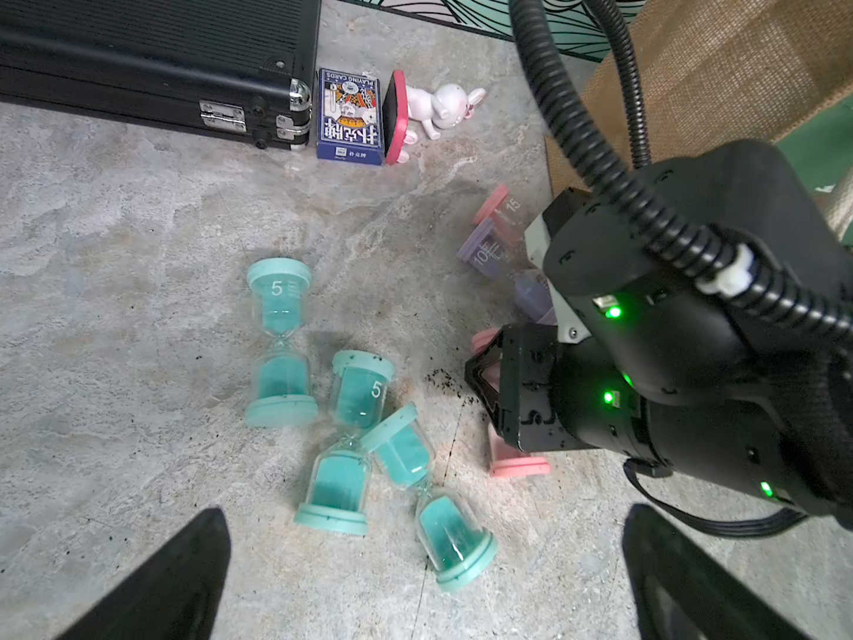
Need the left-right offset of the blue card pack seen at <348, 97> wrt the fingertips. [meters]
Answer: 0.072 left
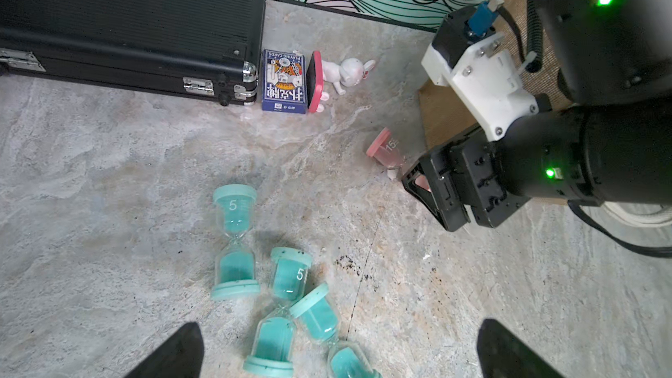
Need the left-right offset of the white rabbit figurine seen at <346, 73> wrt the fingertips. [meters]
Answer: 0.010 right
